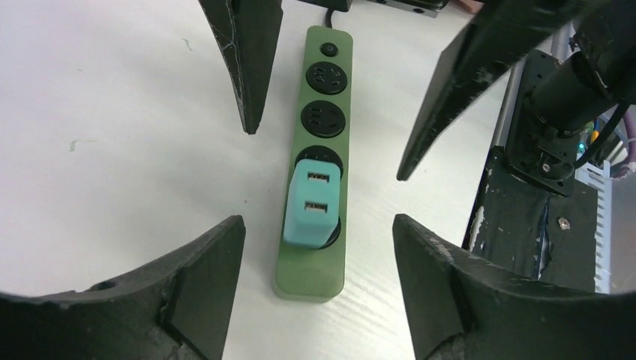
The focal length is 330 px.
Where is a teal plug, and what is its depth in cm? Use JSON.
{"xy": [311, 203], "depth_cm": 17.6}
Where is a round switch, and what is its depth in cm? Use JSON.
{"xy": [328, 50], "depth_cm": 29.8}
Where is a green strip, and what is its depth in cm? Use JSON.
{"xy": [324, 97], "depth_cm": 27.5}
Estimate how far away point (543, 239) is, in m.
0.286
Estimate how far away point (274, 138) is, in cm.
28.1
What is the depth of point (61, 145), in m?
0.242
